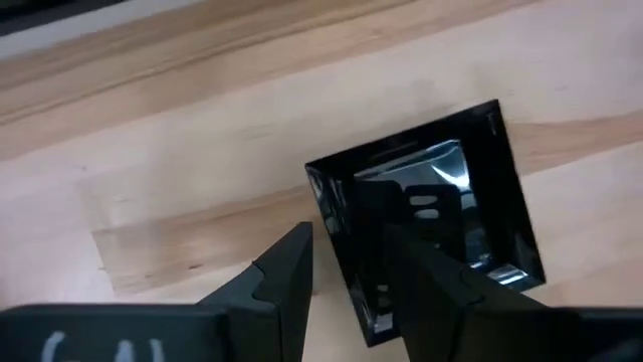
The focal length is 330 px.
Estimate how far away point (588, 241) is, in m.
0.11
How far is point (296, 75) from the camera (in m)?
0.10
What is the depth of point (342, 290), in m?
0.11
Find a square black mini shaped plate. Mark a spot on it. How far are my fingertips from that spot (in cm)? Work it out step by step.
Where the fingertips would meet: at (353, 240), depth: about 11.0 cm
Square black mini shaped plate: at (427, 180), depth: about 10.0 cm
Ahead = object depth - fingertip depth = 10.0 - 11.0 = -1.0 cm
Right of the fingertips: about 2.2 cm
Down from the fingertips: about -2.0 cm
Distance = sqrt(ahead^2 + right^2 + down^2) = sqrt((-1.0)^2 + 2.2^2 + (-2.0)^2) = 3.1 cm
